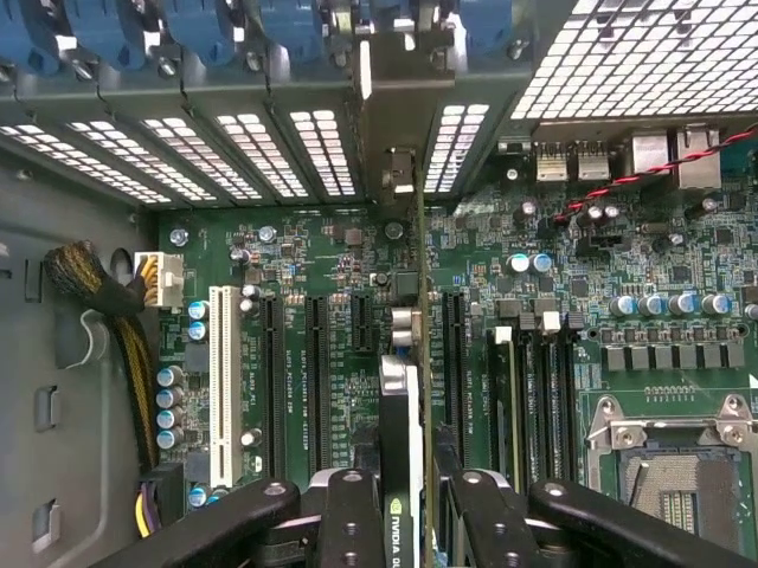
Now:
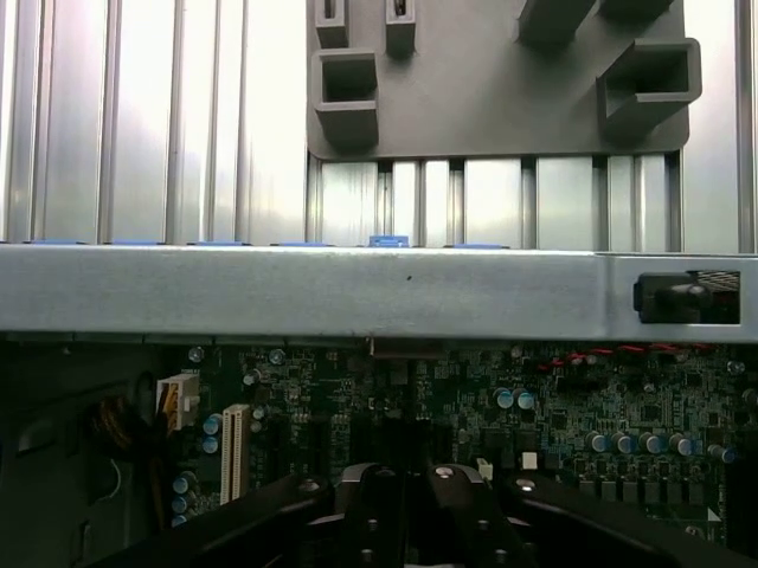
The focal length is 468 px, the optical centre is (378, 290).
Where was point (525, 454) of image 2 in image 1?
[546, 314]
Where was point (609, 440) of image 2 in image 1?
[636, 304]
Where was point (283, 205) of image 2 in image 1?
hidden
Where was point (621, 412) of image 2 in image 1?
[647, 275]
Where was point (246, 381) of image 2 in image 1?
[234, 256]
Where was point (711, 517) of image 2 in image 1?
[753, 384]
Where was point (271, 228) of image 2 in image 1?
hidden
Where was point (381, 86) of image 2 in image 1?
out of view
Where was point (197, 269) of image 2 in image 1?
moved
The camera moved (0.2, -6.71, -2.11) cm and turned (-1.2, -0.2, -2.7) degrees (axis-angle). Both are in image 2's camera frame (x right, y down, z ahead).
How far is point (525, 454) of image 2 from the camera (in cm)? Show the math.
Match in image 1: (546, 314)
Lens distortion: small
Without the rotation = (546, 314) rotated by (1.2, 0.2, 2.7) degrees = (547, 312)
Shift in y = 312 - 454 = -142 px
Pixels from centre = 312 - 290 = 22 px
Depth = (focal length * move down - pixels from centre * move ahead) / shift = (468 * (-6.71) - 22 * (-2.11)) / (-142) = (-3140.28 - (-46.42)) / (-142) = -3093.86 / (-142) = 21.8 cm
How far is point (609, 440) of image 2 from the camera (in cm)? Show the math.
Match in image 1: (636, 304)
Lens distortion: small
Without the rotation = (636, 304) rotated by (1.2, 0.2, 2.7) degrees = (637, 306)
Shift in y = 306 - 440 = -134 px
Pixels from centre = 306 - 290 = 16 px
Depth = (focal length * move down - pixels from centre * move ahead) / shift = (468 * (-6.71) - 16 * (-2.11)) / (-134) = (-3140.28 - (-33.76)) / (-134) = -3106.52 / (-134) = 23.2 cm
